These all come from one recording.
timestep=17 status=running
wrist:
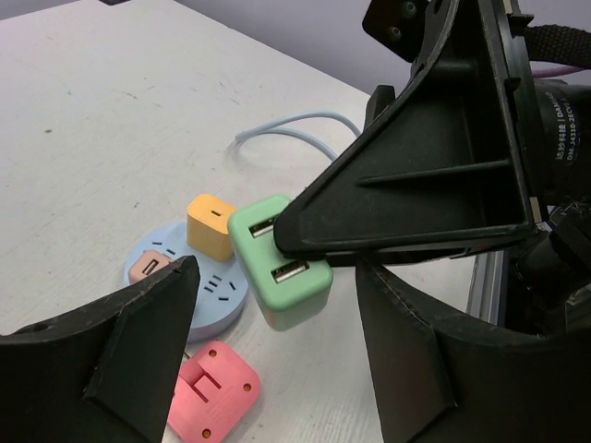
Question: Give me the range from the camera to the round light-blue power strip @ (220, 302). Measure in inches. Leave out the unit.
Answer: 11.2

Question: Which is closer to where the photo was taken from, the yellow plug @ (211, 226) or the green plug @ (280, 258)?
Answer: green plug

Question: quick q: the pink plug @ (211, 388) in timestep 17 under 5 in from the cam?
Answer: No.

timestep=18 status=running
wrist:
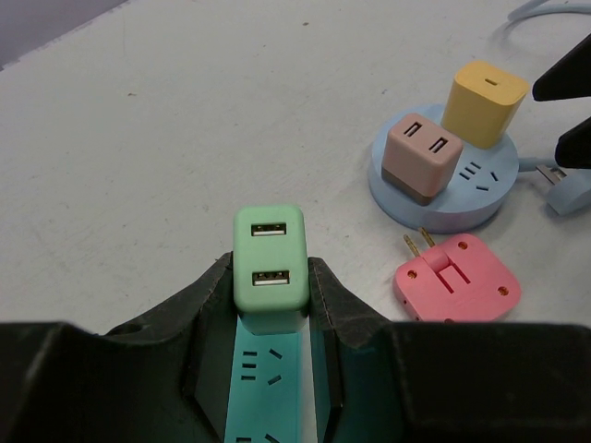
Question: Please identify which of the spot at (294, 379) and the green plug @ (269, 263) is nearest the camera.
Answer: green plug @ (269, 263)

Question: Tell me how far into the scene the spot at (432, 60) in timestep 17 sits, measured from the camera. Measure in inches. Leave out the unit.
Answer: 4.8

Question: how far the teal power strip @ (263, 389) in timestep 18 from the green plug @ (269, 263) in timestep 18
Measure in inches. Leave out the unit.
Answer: 4.0

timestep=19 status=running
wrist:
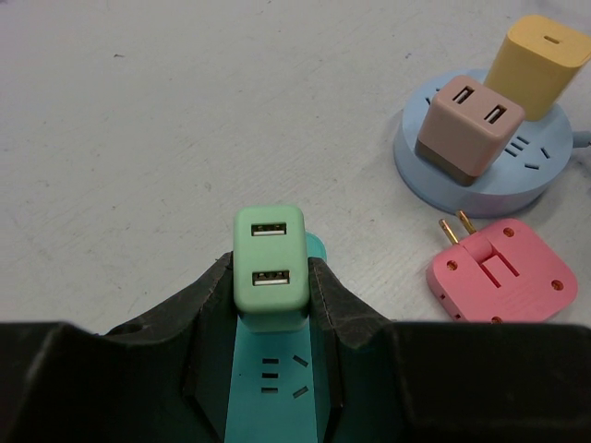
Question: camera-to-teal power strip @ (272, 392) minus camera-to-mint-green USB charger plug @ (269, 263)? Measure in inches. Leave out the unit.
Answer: 1.6

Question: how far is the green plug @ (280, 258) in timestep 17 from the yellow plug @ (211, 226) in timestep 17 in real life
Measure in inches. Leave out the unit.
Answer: 6.5

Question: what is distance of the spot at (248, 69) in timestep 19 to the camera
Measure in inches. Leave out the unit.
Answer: 12.1

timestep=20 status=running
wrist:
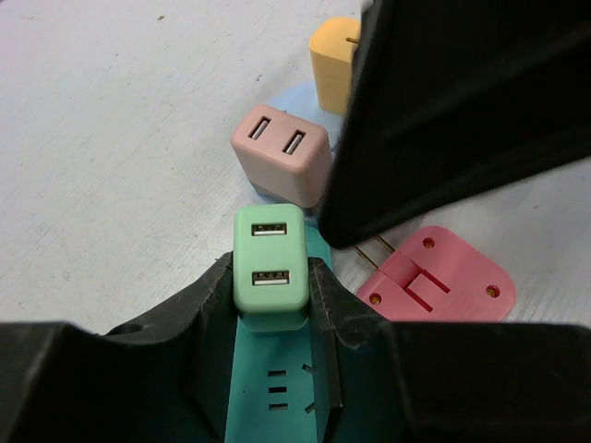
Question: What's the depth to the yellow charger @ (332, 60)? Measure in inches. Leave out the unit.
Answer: 6.9

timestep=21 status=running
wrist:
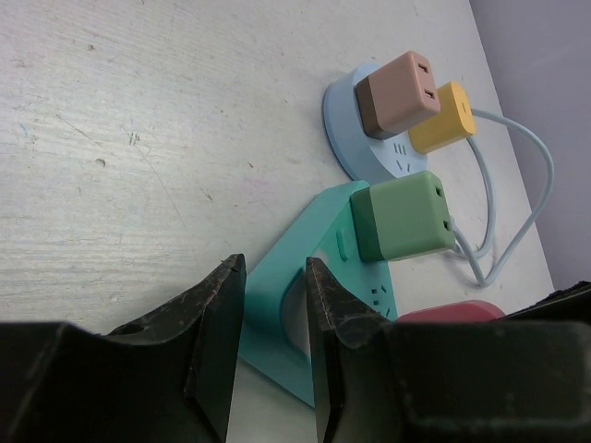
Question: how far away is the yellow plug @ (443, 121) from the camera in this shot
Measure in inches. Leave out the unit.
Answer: 10.7

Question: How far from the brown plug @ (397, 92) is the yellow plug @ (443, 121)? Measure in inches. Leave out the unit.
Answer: 2.6

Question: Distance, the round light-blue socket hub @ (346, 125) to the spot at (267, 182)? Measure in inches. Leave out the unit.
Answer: 3.1

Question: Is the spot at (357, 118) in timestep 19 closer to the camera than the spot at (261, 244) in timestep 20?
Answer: No.

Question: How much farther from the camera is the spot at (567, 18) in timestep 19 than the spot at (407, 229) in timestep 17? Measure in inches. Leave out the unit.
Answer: 7.0

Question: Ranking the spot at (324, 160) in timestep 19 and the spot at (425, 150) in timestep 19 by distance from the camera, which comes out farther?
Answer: spot at (324, 160) in timestep 19

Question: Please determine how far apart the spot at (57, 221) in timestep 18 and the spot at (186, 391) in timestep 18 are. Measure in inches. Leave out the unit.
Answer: 11.5

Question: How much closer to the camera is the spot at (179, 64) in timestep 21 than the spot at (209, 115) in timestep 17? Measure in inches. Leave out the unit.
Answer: 10.9

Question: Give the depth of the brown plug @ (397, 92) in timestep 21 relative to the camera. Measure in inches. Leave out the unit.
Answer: 8.9

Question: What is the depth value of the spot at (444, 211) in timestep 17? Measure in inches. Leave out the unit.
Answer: 4.8

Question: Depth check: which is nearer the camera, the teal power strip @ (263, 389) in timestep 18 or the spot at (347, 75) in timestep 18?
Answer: teal power strip @ (263, 389) in timestep 18

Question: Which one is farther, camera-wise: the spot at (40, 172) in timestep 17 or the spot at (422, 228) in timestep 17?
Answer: spot at (40, 172) in timestep 17

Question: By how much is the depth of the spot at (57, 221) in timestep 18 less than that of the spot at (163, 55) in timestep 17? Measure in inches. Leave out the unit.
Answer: 8.9

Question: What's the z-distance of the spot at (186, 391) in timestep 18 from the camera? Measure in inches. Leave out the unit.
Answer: 3.1

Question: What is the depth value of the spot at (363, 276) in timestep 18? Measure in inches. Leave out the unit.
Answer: 9.9

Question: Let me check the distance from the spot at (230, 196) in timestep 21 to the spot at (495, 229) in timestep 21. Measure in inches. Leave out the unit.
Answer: 15.6

